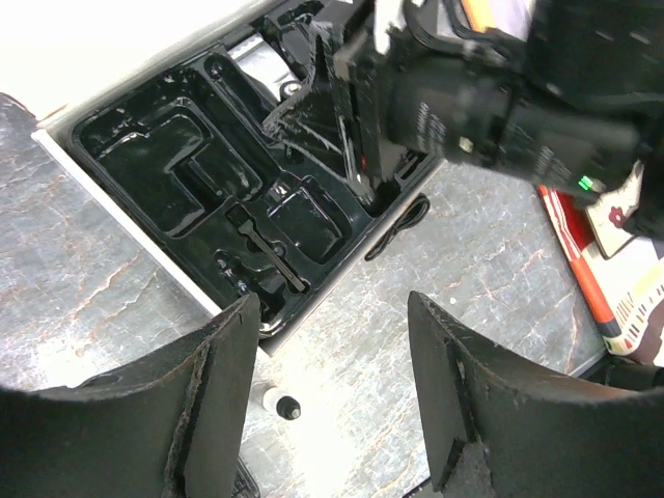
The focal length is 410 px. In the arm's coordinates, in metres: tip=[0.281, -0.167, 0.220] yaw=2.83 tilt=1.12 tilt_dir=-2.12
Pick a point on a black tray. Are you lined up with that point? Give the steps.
Black tray: pixel (181, 150)
Going straight down, the gripper lands at: (227, 316)
Gap right in the picture ≈ -0.046 m
Gap up in the picture ≈ 0.130 m
Picture right, in the arm's axes = (cos(yaw), sin(yaw)) = (cos(2.83), sin(2.83)) = (-0.952, 0.307)
Picture up, in the arm's axes = (-sin(yaw), cos(yaw)) = (-0.307, -0.952)
Move = gap right × picture right + gap up × picture up = -0.046 × (-0.952, 0.307) + 0.130 × (-0.307, -0.952) = (0.004, -0.138) m
New position = tip + move = (0.281, -0.167) + (0.004, -0.138) = (0.285, -0.305) m
Distance to move = √(0.004² + (-0.138)²) = 0.138 m
Lined up (within 0.02 m)? 0.138 ≥ 0.02, so no
